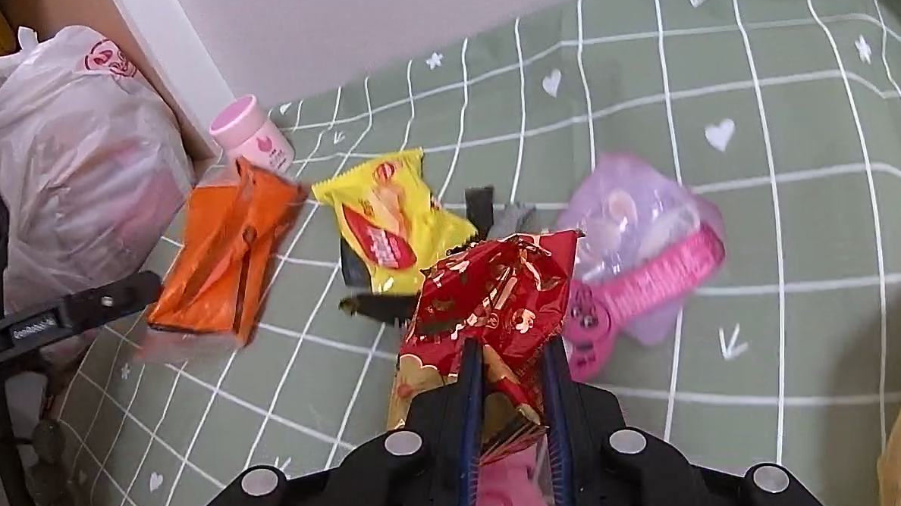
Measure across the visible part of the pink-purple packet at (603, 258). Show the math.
True size ≈ 6.8 cm
Edges: (557, 223), (677, 315)
Size in pixels = √((677 - 557)² + (315 - 223)²) = 151 px
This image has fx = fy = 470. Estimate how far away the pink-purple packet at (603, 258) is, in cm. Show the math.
Depth = focal length · true size / size in pixels = 470 · 6.8 / 151 = 21.2 cm
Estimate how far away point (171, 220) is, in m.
0.361
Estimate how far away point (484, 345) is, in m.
0.118
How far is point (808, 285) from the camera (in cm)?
17.1
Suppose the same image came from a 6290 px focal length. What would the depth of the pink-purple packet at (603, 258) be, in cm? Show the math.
Depth = focal length · true size / size in pixels = 6290 · 6.8 / 151 = 283.3 cm
